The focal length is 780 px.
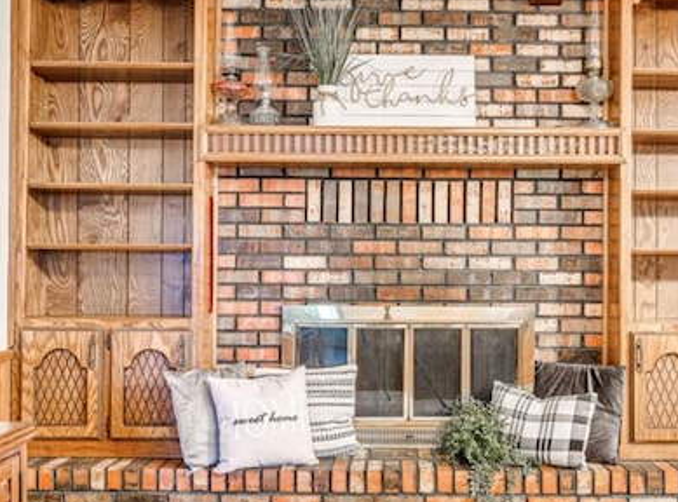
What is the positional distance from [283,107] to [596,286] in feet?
5.38

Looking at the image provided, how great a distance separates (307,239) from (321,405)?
760 millimetres

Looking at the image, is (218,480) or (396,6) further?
(396,6)

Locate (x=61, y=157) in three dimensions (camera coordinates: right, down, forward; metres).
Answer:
(-1.25, -0.42, 3.65)

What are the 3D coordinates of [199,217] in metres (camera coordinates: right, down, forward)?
(-0.58, -0.14, 3.34)

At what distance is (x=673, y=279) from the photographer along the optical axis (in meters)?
3.48

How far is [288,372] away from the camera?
3231mm

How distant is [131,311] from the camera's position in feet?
11.7

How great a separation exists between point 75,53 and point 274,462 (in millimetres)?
2040

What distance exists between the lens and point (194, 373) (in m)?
3.09

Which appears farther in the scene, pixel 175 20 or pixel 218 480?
pixel 175 20

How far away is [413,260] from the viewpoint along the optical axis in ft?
11.5

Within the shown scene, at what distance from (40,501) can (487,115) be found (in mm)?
2438

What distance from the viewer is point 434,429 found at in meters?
3.39

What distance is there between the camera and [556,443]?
2965 mm

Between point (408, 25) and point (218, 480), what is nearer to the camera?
point (218, 480)

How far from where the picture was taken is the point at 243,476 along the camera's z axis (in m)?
2.96

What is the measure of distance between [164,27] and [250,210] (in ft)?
3.00

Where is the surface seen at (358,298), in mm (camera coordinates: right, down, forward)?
(89, 217, 3502)

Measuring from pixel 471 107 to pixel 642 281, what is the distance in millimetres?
1127

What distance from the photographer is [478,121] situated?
11.6ft
